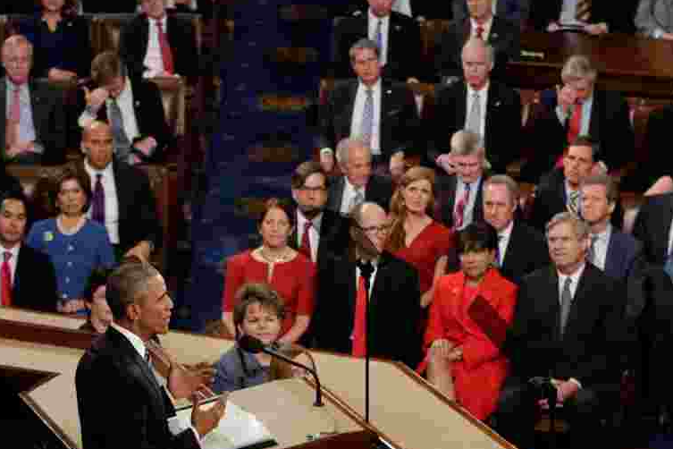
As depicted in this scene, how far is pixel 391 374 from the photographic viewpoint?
26.8 feet

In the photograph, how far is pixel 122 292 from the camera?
6.82 m

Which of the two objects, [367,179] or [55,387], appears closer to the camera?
[55,387]

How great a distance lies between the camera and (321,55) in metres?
16.6

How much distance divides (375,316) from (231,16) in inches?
249

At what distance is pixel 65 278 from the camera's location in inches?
468

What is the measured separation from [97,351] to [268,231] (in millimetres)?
4477

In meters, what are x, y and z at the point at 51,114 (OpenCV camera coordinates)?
(-1.17, -0.45, 13.55)

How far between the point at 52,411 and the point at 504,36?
7303mm

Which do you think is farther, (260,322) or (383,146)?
(383,146)

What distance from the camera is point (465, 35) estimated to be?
14527 mm

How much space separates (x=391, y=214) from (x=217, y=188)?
116 inches

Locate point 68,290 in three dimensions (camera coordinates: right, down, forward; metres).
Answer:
(-0.97, 0.24, 11.89)

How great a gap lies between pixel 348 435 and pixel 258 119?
8.91m

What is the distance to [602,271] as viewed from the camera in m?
10.9

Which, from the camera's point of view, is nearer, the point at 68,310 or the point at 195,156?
the point at 68,310

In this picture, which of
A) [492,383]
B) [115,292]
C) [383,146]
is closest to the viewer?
[115,292]

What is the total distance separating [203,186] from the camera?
1477 centimetres

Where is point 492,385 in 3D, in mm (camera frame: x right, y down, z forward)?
(506, 522, 10699)

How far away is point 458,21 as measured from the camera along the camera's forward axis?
586 inches

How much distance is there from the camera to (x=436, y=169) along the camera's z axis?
13.2 meters

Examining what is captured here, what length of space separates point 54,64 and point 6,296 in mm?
2945

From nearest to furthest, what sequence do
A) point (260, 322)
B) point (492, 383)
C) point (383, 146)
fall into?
point (260, 322) → point (492, 383) → point (383, 146)
